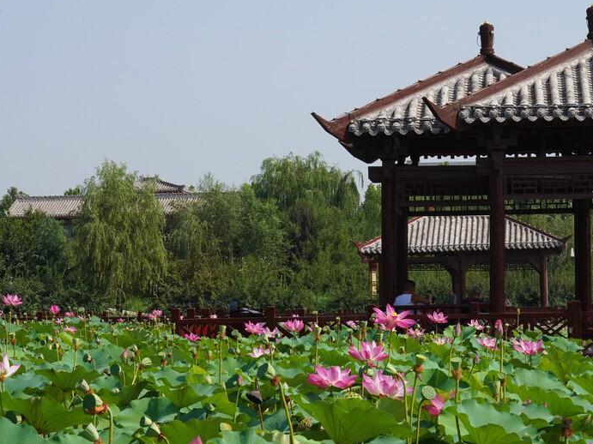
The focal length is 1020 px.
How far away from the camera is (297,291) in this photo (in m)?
32.8

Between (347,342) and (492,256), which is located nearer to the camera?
(347,342)

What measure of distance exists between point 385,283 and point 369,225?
30633 mm

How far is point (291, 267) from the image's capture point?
38865 mm

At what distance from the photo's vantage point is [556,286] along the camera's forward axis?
120ft

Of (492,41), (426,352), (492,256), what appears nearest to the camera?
(426,352)

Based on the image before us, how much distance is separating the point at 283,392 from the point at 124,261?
33.6m

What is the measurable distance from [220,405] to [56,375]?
672mm

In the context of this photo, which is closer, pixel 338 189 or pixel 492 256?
pixel 492 256

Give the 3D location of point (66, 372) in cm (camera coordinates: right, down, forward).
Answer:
(-71, 46, 314)

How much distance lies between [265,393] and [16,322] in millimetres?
7598

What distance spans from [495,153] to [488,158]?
0.41 ft

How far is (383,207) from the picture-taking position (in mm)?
11887

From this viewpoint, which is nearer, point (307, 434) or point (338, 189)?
point (307, 434)

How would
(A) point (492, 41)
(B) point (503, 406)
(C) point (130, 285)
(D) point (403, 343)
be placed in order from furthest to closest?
(C) point (130, 285), (A) point (492, 41), (D) point (403, 343), (B) point (503, 406)

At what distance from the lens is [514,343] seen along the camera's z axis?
4.50 m

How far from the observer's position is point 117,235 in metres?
35.4

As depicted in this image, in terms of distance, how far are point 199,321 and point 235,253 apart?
28.1 m

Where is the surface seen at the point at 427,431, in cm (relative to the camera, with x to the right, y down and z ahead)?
(33, 53, 253)

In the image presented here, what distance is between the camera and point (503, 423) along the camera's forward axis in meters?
2.14

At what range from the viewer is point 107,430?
8.16 ft

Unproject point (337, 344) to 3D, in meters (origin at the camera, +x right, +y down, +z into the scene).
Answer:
(0.24, 0.72, 5.98)

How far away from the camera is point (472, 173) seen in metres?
12.1
